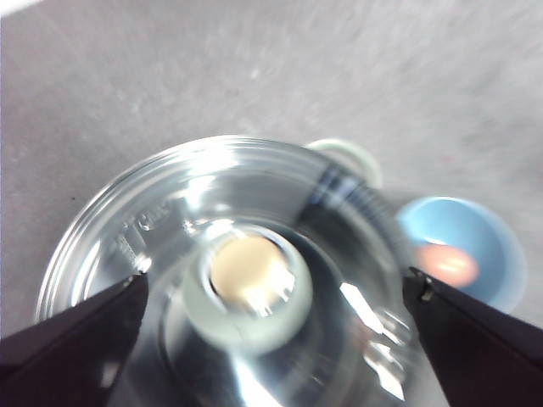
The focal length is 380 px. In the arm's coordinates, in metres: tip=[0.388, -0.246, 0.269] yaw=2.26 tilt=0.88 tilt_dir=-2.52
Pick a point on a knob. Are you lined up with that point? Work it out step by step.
Knob: pixel (249, 292)
Going straight down, the gripper lands at: (265, 333)
Offset right in the picture ≈ -0.009 m
Offset up in the picture ≈ 0.015 m
Picture right, in the arm's axes = (cos(yaw), sin(yaw)) = (cos(2.26), sin(2.26)) = (-0.636, 0.772)
Picture up, in the arm's axes = (-sin(yaw), cos(yaw)) = (-0.772, -0.636)
Move = offset right × picture right + offset up × picture up = -0.009 × (-0.636, 0.772) + 0.015 × (-0.772, -0.636) = (-0.006, -0.016) m
New position = tip + move = (0.388, -0.246) + (-0.006, -0.016) = (0.382, -0.262) m
Distance to move = √((-0.006)² + (-0.016)²) = 0.017 m
Lined up (within 0.02 m)? 0.017 < 0.02, so yes
